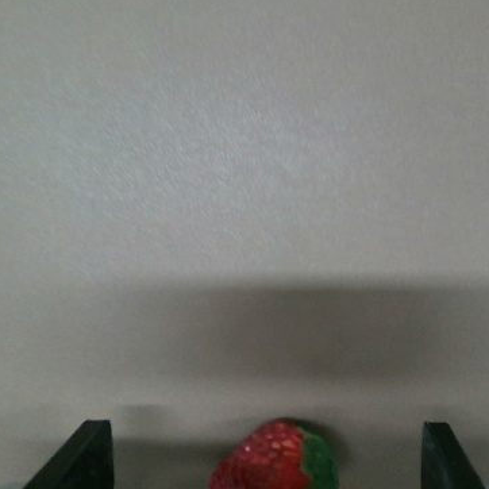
which direction should the robot hand go, and how much, to face the small red strawberry straight on
(Unit: centimetres)
Right: 0.4 centimetres and down: 0.6 centimetres

